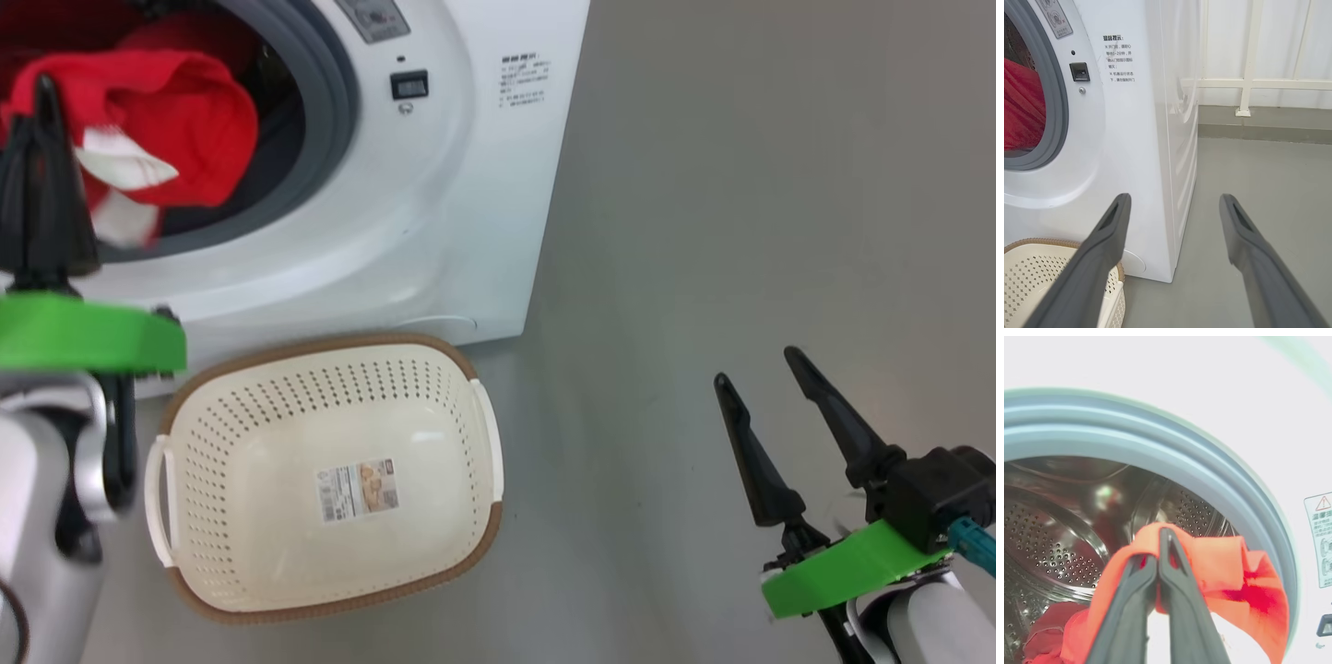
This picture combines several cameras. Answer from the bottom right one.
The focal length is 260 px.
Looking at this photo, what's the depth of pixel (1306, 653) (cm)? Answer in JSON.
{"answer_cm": 22.9}

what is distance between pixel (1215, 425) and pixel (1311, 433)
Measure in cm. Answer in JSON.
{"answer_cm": 5.8}

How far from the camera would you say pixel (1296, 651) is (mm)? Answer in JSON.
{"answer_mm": 228}

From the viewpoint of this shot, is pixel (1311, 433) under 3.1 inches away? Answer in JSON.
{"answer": false}

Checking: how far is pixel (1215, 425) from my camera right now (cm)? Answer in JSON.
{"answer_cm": 15.0}

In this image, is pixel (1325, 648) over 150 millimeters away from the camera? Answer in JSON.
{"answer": true}

